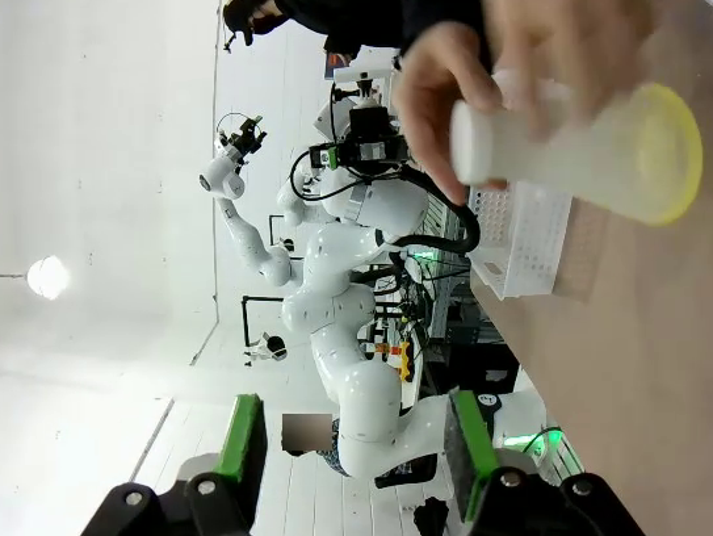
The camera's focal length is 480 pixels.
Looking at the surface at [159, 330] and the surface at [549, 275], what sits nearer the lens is the surface at [549, 275].
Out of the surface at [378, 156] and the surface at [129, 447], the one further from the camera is the surface at [129, 447].
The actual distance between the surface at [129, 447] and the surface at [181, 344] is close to 146 centimetres.
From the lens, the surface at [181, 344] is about 438 centimetres away.
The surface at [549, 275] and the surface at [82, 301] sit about 499 centimetres from each other.
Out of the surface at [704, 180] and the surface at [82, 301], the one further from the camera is the surface at [82, 301].
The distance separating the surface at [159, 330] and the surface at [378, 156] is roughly 456 centimetres.
